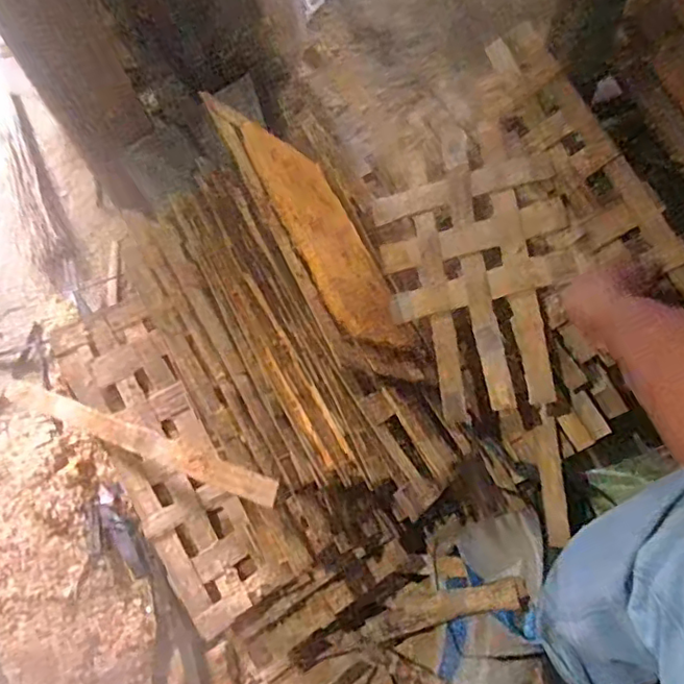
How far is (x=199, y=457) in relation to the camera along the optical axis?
0.707 meters

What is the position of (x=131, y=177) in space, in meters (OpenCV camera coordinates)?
(-0.314, -0.245, 0.924)

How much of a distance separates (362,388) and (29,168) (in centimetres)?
80.0

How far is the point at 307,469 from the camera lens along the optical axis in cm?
69.8

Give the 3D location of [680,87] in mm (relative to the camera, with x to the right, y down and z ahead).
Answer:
(417, -314, 742)

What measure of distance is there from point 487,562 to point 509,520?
0.205 ft

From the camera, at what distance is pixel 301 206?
2.629 ft

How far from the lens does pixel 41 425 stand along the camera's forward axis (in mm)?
979

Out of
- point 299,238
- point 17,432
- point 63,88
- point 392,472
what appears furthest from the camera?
point 17,432

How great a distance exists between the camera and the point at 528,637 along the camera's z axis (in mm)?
762

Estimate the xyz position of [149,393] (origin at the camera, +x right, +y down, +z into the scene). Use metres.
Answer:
(-0.256, 0.069, 0.819)

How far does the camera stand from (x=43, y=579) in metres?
0.913

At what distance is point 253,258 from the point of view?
758 mm

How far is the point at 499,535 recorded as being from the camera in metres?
0.805

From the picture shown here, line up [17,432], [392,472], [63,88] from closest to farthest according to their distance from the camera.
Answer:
[392,472] < [63,88] < [17,432]

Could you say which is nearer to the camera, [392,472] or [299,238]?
[392,472]

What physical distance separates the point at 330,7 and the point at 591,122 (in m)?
0.682

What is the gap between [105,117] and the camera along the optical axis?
2.856ft

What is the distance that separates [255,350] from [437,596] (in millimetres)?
407

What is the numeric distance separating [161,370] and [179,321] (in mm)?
109

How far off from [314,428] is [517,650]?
0.389 m
